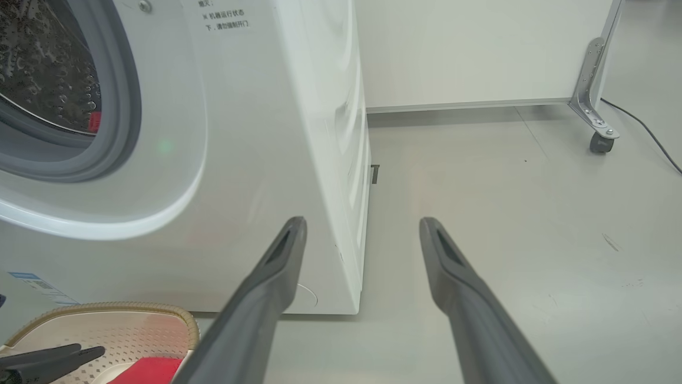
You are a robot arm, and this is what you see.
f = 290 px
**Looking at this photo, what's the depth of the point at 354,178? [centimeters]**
48.0 cm

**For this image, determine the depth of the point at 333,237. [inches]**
12.6 in

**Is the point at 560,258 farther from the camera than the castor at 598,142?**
No

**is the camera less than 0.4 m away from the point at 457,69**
No

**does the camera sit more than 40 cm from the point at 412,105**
Yes

